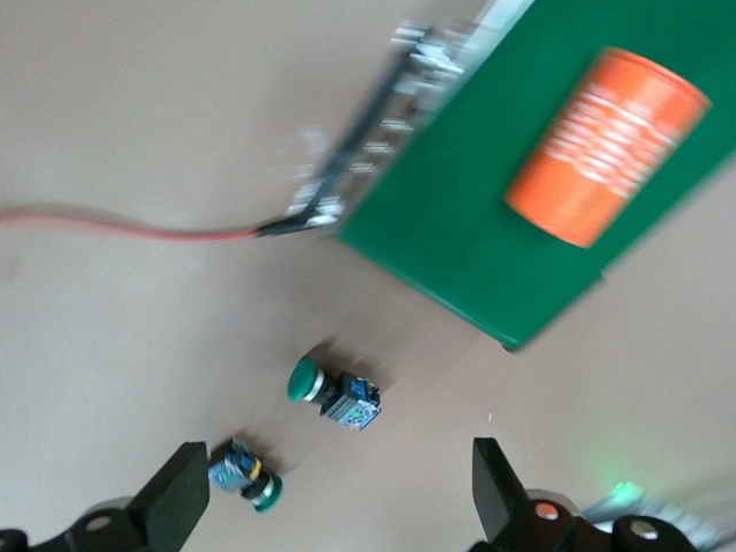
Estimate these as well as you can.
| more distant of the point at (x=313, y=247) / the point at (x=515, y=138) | The point at (x=313, y=247) |
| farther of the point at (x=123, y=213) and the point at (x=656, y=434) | The point at (x=656, y=434) |
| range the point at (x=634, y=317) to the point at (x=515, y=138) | 238 mm |
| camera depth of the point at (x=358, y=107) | 287 mm |
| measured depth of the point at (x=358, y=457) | 463 mm |
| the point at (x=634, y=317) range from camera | 380 mm |
